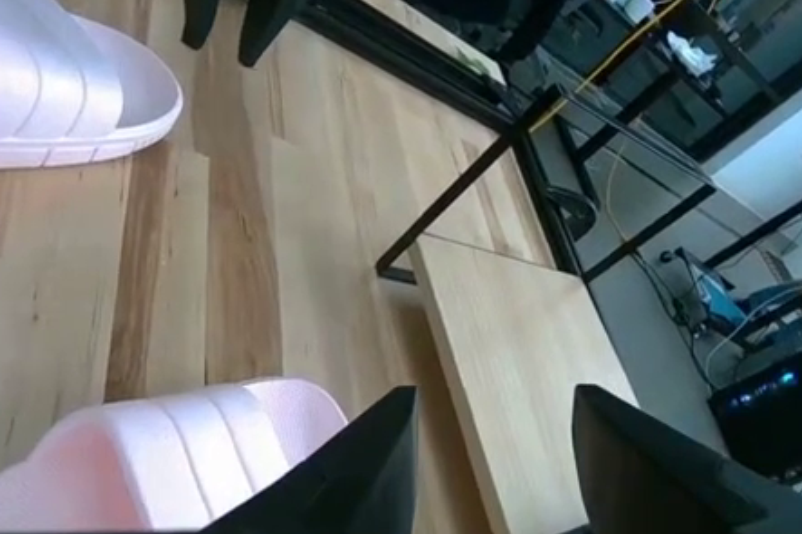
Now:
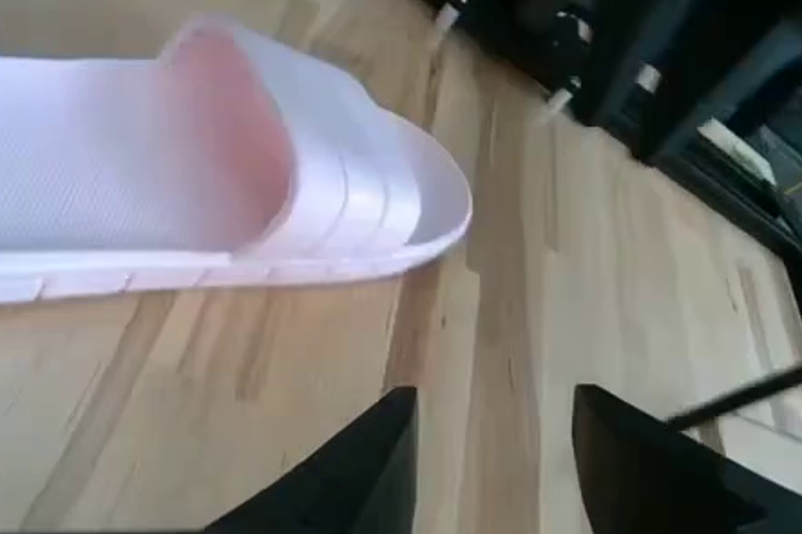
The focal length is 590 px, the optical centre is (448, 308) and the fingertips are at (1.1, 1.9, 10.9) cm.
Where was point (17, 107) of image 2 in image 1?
out of view
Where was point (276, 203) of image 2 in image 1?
out of view
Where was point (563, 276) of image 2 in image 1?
[292, 157]
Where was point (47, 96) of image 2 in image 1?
out of view
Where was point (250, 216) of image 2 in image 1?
out of view
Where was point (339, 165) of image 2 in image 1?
[30, 58]
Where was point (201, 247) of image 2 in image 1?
out of view
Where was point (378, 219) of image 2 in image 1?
[80, 103]
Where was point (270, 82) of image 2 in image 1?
out of view
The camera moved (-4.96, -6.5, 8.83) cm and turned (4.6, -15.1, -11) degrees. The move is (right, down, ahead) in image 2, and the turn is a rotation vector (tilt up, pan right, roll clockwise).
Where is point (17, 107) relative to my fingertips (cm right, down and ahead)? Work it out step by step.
Same point in image 1: out of view, so can't triangulate
Depth ~ 18.9 cm
Right of the camera ~ -14.0 cm
Down from the camera ~ -6.5 cm
From the fingertips = (right, down, depth) - fingertips = (-14.0, -6.5, 18.9) - (1.1, 1.9, 10.9) = (-15.1, -8.4, 8.0) cm
Between the fingers? no
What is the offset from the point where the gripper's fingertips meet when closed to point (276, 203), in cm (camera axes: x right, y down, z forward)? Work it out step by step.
Same point in image 1: out of view, so can't triangulate
Depth ~ 20.3 cm
Right of the camera = (x - centre x) * depth / focal length = (276 - 448) * 20.3 / 590 = -5.9 cm
Down from the camera = (y - centre y) * depth / focal length = (203 - 308) * 20.3 / 590 = -3.6 cm
From the fingertips = (right, down, depth) - fingertips = (-5.9, -3.6, 20.3) - (1.1, 1.9, 10.9) = (-7.0, -5.5, 9.4) cm
Between the fingers? no
